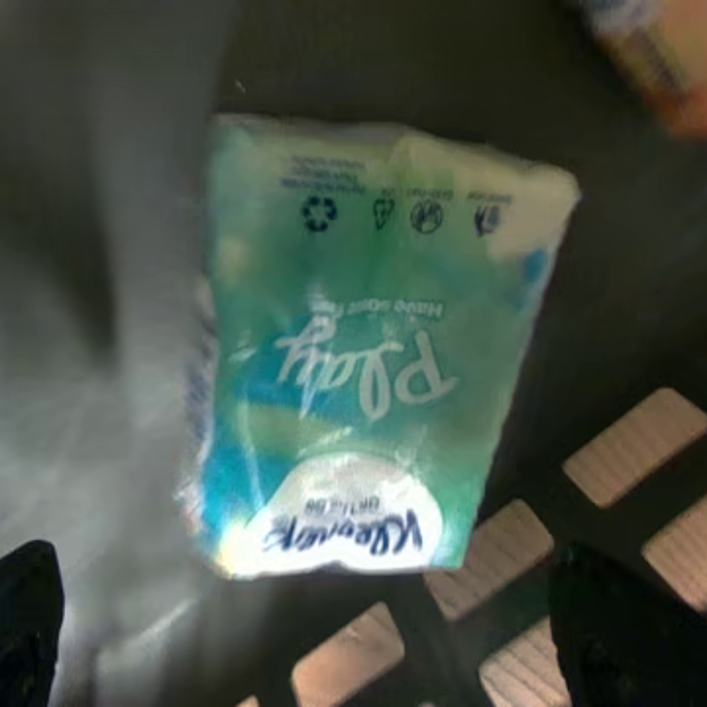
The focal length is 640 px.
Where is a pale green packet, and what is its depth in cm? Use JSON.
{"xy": [385, 226], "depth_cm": 8.6}
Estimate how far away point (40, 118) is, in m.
0.097
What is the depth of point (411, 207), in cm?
8.6
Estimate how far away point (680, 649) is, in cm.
6.6
